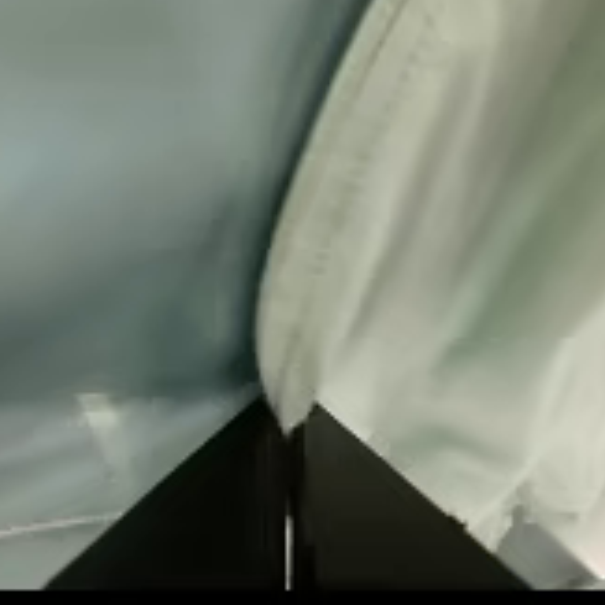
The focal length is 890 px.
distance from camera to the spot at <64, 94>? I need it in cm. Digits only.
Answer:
10.9
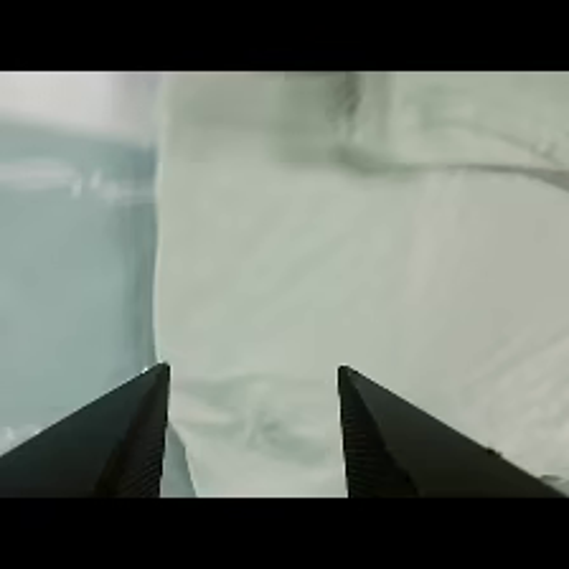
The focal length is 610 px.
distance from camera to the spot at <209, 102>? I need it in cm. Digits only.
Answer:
22.5
